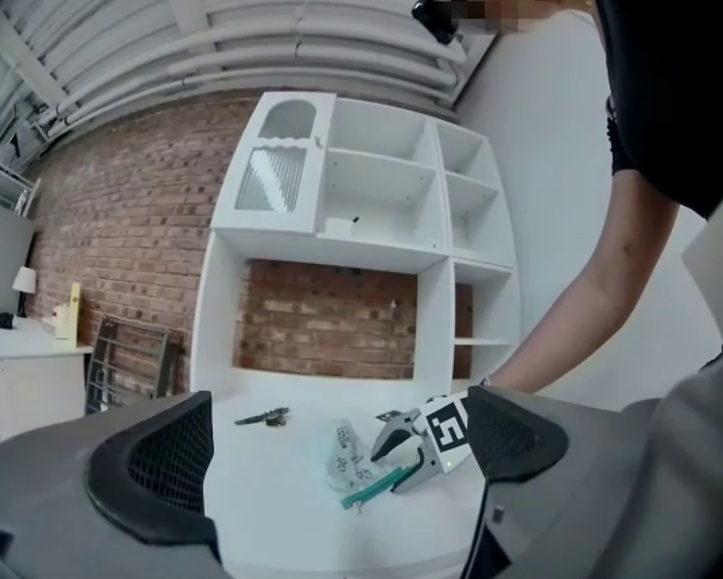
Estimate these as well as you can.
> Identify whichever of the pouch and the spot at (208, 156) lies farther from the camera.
spot at (208, 156)
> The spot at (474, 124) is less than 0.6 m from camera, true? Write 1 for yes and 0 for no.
0
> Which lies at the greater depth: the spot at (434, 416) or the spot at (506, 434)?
spot at (434, 416)
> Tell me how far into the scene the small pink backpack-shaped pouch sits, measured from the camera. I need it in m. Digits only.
No small pink backpack-shaped pouch in this image.
